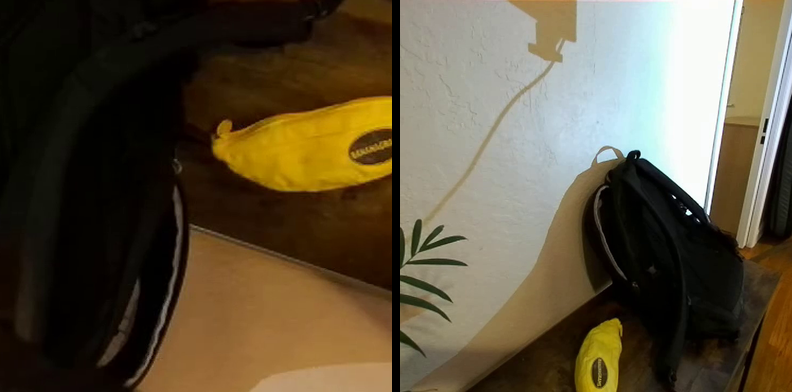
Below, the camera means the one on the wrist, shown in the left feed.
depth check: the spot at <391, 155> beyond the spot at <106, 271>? Yes
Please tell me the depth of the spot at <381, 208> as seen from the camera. 32.9 inches
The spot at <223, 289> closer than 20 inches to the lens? No
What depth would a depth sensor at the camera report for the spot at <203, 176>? 32.9 inches
